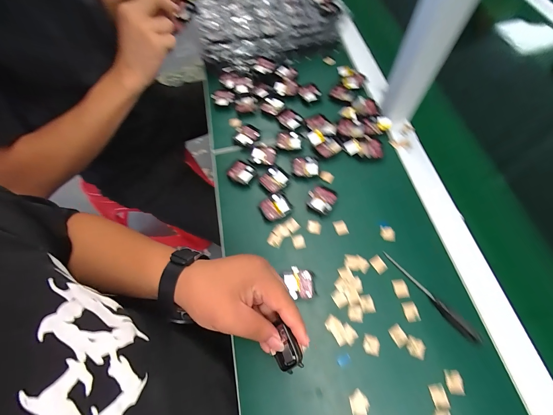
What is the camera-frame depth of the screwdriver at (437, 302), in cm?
31.9
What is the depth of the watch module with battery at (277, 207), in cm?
38.0
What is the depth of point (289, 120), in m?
0.447
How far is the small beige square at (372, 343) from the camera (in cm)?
30.0
